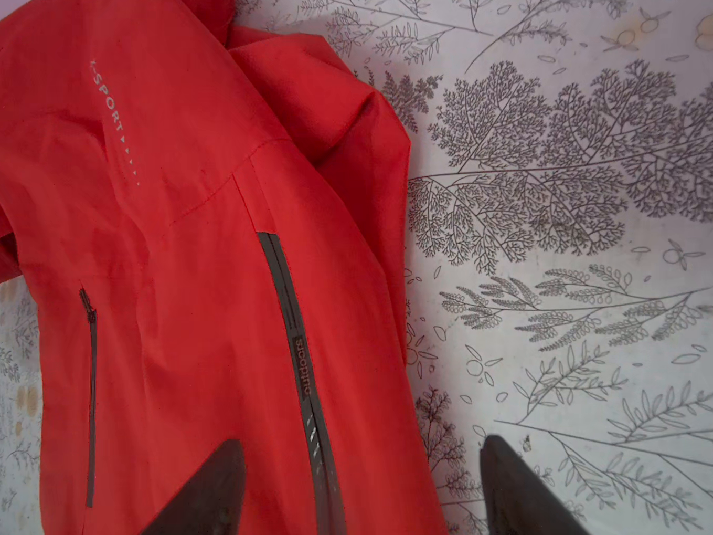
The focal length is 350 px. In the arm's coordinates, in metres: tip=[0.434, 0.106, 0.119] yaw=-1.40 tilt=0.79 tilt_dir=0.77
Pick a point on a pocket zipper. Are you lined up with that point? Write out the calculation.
Pocket zipper: at (91, 311)
Where the gripper would land if it went straight down: (463, 396)
Gap right in the picture ≈ -0.352 m
Gap up in the picture ≈ 0.043 m
Picture right, in the arm's axes = (cos(yaw), sin(yaw)) = (cos(-1.40), sin(-1.40)) = (0.170, -0.985)
Picture up, in the arm's axes = (-sin(yaw), cos(yaw)) = (0.985, 0.170)
Move = gap right × picture right + gap up × picture up = -0.352 × (0.170, -0.985) + 0.043 × (0.985, 0.170) = (-0.017, 0.354) m
New position = tip + move = (0.434, 0.106) + (-0.017, 0.354) = (0.417, 0.460) m
Distance to move = √((-0.017)² + 0.354²) = 0.354 m
Lined up (within 0.02 m)? 0.354 ≥ 0.02, so no
